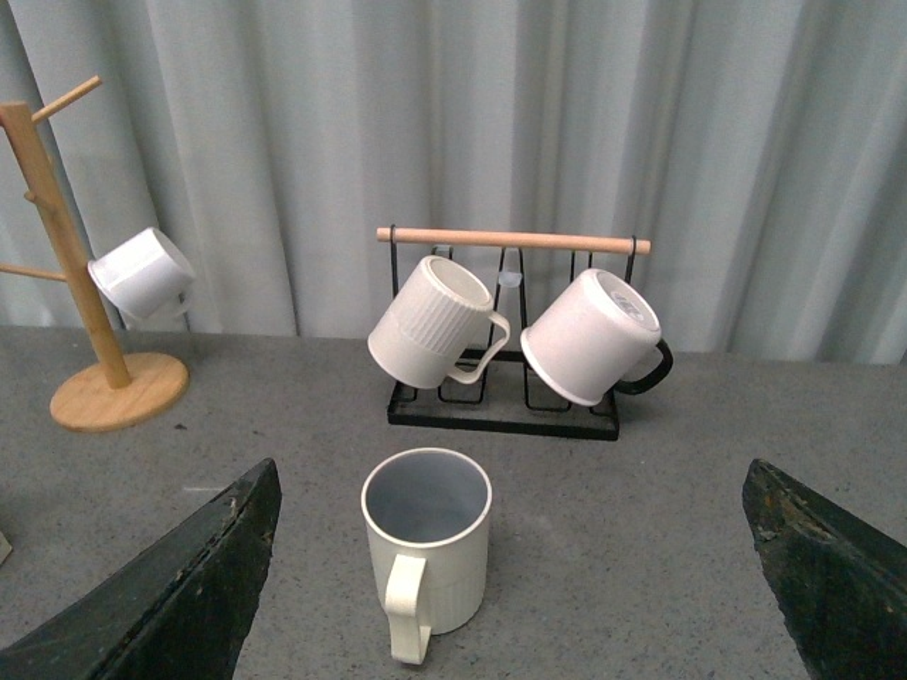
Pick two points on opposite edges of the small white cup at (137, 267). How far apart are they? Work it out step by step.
Physical size ≈ 6.4 cm
Opposite edges: (121, 246), (164, 302)
Size in pixels = √((164 − 121)² + (302 − 246)²) = 71 px
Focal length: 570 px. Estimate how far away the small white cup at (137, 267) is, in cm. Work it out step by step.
Depth = focal length × physical size / size in pixels = 570 × 6.4 / 71 = 51.4 cm
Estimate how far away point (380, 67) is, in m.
0.544
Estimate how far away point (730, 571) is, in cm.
41.4
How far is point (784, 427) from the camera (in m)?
0.559
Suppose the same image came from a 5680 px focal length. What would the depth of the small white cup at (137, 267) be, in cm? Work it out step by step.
Depth = focal length × physical size / size in pixels = 5680 × 6.4 / 71 = 512.0 cm
